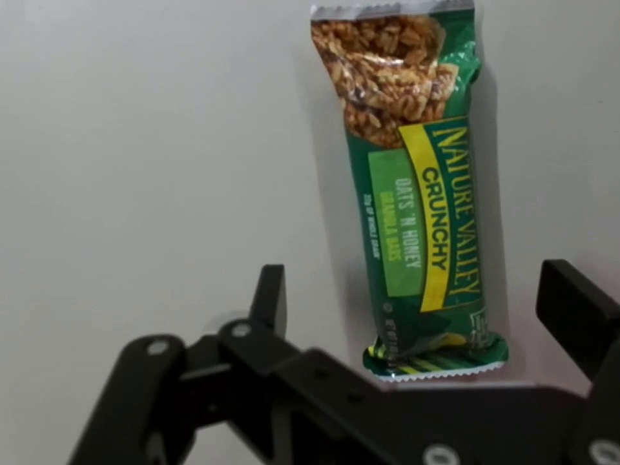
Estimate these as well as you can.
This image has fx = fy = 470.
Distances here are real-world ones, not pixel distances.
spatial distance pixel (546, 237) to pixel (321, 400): 0.136m.
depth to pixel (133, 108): 0.176m.
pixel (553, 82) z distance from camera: 0.164m.
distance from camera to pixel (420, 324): 0.171m.
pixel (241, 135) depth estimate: 0.176m.
